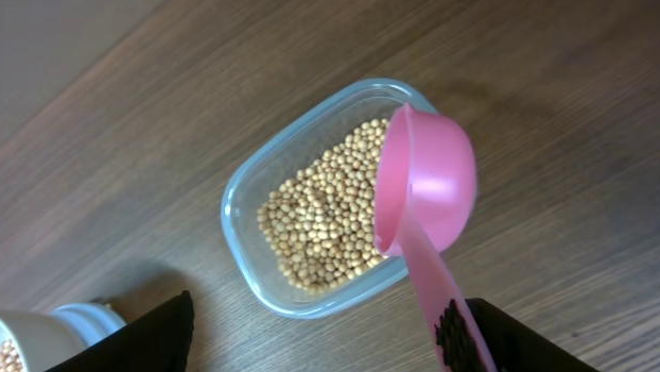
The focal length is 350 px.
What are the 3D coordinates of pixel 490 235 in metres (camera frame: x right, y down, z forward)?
(0.118, 0.036, 0.251)

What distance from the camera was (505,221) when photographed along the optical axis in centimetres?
24.9

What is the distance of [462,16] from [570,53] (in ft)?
0.29

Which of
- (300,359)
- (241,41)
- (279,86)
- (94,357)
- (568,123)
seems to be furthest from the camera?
(241,41)

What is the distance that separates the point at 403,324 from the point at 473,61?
21.7 cm

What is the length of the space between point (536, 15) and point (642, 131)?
0.12 m

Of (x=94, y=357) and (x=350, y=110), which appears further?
(x=350, y=110)

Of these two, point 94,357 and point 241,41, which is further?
point 241,41

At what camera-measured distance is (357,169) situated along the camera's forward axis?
25.8 centimetres

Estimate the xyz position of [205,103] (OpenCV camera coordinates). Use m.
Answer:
(-0.130, -0.086, 0.360)

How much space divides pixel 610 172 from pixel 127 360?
29.1 cm

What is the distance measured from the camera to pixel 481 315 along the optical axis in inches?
3.32

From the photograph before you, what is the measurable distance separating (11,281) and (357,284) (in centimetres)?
43.7

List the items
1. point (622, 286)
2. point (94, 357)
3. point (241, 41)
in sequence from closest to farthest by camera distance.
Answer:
point (94, 357) → point (622, 286) → point (241, 41)

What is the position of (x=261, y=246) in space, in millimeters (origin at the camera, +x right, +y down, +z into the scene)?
(-49, 43, 249)

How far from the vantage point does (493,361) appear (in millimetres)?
77

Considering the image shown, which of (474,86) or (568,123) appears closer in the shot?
(568,123)

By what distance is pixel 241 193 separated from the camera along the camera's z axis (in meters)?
0.24

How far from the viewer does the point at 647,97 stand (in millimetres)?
237

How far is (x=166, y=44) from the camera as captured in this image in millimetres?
395

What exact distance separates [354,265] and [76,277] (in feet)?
1.04

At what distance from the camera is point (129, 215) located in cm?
36.1

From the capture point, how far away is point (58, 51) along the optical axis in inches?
17.60
